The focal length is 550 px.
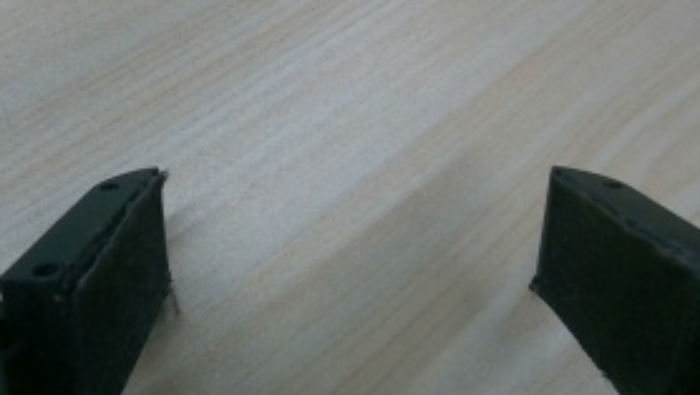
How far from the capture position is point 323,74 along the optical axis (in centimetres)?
12.8

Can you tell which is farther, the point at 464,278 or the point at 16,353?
the point at 464,278

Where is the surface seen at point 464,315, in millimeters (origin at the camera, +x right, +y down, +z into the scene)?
(24, 24, 118)

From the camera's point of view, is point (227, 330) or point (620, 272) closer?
point (620, 272)

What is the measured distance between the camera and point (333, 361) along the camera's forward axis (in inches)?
4.29

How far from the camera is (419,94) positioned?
132mm

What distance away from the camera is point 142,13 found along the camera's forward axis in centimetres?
12.2

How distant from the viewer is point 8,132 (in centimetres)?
10.8

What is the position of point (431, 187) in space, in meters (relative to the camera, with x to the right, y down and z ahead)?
(0.018, -0.002, 0.125)

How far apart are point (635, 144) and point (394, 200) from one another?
0.066m

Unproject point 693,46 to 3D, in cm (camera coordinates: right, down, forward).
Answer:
(9.6, -4.2, 15.6)

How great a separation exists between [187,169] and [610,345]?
0.083 m

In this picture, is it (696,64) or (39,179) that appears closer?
(39,179)

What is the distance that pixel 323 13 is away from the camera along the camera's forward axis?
0.133m

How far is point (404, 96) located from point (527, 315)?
5.6 centimetres

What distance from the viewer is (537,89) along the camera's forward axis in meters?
0.140

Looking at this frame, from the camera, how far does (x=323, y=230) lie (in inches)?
4.59

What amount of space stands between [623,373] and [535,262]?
4.8 centimetres

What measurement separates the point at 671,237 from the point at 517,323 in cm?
5.4

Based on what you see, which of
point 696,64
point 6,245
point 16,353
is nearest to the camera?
point 16,353

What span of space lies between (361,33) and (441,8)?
0.079 ft

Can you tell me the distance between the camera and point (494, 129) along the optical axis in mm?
134

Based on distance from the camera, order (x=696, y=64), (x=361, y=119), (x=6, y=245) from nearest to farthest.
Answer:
(x=6, y=245)
(x=361, y=119)
(x=696, y=64)
